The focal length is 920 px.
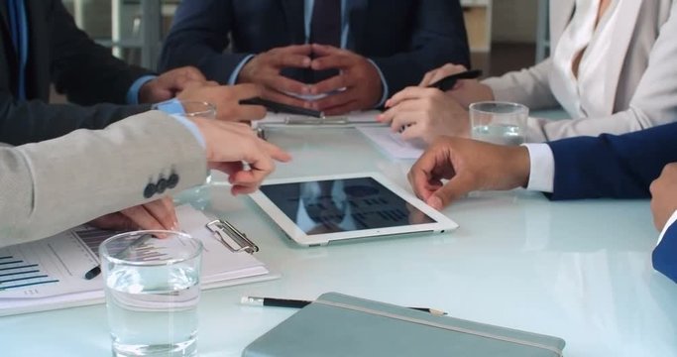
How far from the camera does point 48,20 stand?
6.01ft

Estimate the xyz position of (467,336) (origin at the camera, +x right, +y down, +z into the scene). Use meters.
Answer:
(0.11, 0.14, 0.80)

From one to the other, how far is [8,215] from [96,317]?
0.14m

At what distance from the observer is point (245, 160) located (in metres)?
1.12

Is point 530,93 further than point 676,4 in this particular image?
Yes

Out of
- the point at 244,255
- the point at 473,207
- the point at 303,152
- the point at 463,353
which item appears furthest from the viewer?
the point at 303,152

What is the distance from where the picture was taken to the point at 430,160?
1.36m

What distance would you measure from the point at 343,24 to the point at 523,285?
4.32 ft

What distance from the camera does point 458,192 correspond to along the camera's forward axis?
1319mm

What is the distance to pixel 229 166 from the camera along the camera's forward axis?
115cm

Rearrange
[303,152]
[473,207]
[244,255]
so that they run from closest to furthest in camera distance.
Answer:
[244,255] → [473,207] → [303,152]

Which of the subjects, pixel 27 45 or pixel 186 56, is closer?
pixel 27 45

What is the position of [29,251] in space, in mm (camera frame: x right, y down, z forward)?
(-351, 83, 1042)

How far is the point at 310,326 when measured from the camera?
0.82 m

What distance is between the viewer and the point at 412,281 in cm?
102

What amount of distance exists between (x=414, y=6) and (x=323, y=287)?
1426 millimetres

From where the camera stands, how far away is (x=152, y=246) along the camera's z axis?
0.90 m

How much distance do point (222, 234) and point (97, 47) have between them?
3.52 ft

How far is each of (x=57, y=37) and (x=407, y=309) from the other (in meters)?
1.43

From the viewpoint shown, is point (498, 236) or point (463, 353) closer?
point (463, 353)

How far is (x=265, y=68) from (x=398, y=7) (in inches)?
17.7

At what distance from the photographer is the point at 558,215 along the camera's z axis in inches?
50.6

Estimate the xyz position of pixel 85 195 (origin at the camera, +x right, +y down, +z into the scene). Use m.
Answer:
(-0.27, 0.02, 0.97)
